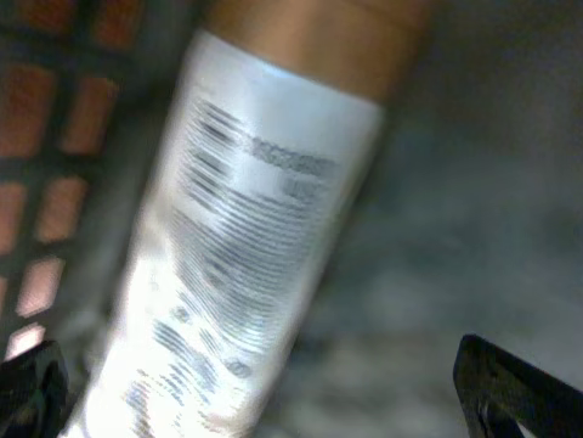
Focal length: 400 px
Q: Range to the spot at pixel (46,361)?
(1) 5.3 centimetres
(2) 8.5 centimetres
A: (2)
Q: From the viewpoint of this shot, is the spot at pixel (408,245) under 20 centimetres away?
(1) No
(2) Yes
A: (2)
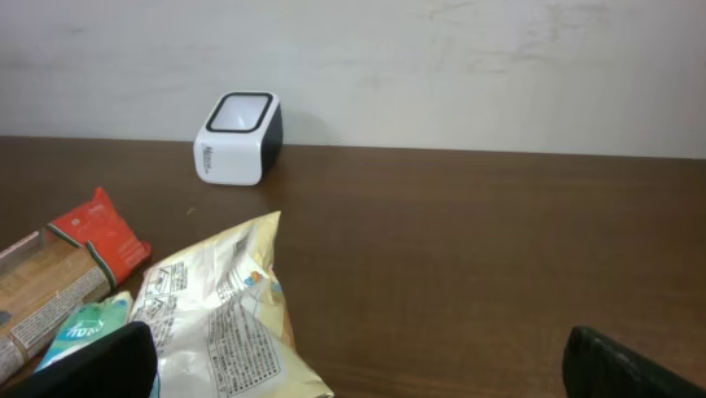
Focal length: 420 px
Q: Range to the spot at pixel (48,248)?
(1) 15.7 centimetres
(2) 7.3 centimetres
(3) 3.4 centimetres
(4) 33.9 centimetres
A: (4)
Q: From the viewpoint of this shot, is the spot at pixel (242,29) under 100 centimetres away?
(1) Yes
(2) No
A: (1)
